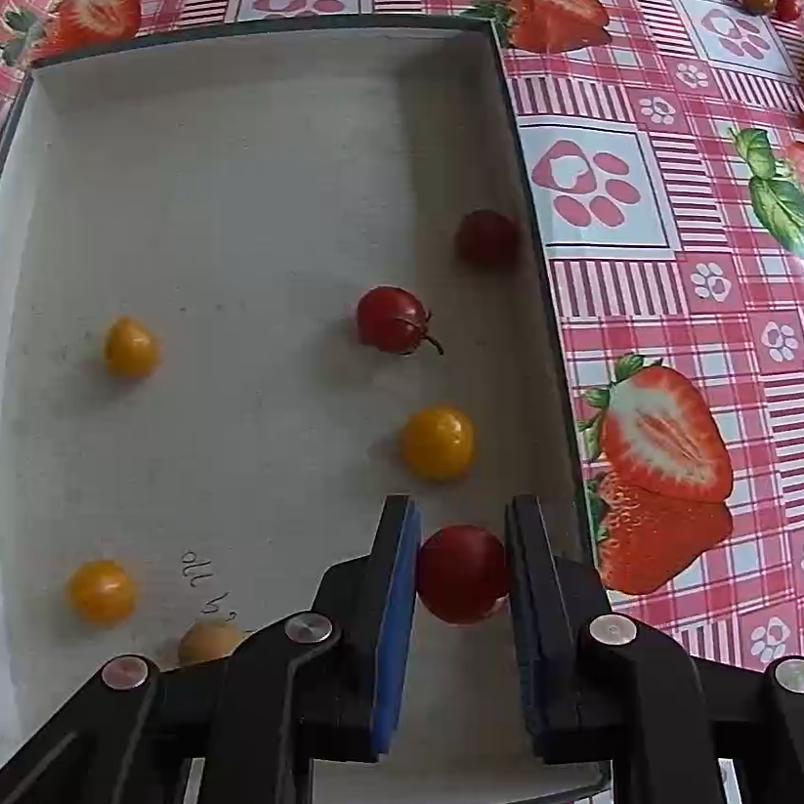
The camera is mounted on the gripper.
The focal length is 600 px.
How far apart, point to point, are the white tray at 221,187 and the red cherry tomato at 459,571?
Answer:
18.4 cm
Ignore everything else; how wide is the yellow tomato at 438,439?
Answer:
2.3 cm
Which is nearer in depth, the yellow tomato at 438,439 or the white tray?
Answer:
The yellow tomato
